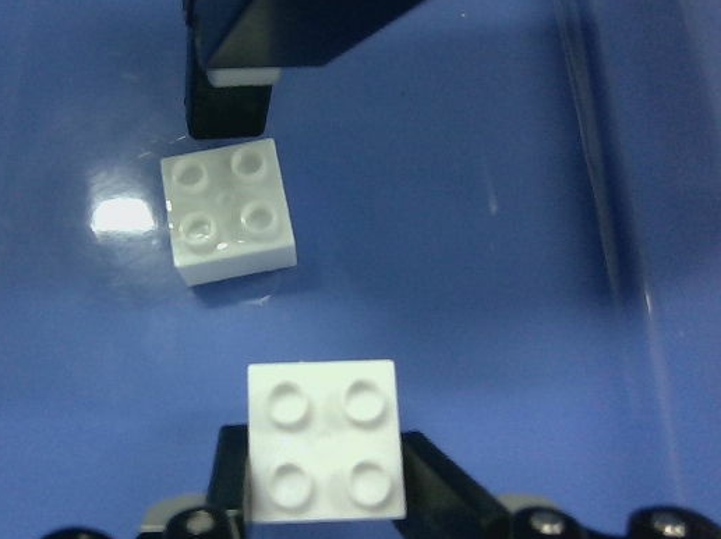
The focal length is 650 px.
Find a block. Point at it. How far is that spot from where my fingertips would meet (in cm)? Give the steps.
Where the fingertips would meet: at (325, 464), depth ≈ 16.0 cm
Block: at (325, 440), depth ≈ 13.4 cm
Ahead = object depth - fingertip depth = 13.4 - 16.0 = -2.6 cm
Right of the fingertips ≈ -0.2 cm
Down from the fingertips ≈ -1.4 cm
Total distance = √(ahead² + right² + down²) = √((-2.6)² + (-0.2)² + (-1.4)²) = 3.0 cm
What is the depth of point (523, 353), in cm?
17.4
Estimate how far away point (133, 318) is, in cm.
18.2
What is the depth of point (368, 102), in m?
0.20
